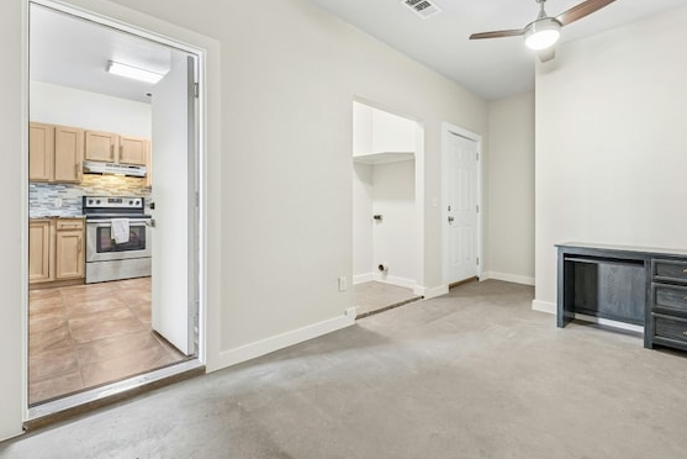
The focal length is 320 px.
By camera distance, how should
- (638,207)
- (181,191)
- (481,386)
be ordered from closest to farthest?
(481,386) < (181,191) < (638,207)

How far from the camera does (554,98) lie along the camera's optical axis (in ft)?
11.1

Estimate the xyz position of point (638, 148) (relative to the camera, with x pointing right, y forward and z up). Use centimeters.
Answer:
(280, 292, 77)

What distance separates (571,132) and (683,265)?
5.34 feet

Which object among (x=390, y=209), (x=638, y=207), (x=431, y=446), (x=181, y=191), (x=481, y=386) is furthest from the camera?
(x=390, y=209)

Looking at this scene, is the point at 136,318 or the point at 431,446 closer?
the point at 431,446

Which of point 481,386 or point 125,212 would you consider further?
point 125,212

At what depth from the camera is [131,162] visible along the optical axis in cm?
551

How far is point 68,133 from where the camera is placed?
491cm

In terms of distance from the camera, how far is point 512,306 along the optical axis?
371 cm

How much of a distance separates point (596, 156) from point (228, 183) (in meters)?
3.52

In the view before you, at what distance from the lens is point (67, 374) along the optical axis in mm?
2216

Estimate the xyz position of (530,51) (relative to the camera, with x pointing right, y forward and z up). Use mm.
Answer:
(2125, 3497, 2015)

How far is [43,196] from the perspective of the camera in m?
4.93

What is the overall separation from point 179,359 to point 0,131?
5.47ft

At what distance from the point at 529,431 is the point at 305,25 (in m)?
3.19

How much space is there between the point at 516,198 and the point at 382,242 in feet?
7.21

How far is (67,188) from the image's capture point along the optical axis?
5.09 m

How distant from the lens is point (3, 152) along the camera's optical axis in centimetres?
158

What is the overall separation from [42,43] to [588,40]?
5746mm

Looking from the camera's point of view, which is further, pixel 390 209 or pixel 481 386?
pixel 390 209

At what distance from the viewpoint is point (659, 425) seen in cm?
162

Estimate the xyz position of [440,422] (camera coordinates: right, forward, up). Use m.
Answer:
(0.51, 1.69, -0.99)
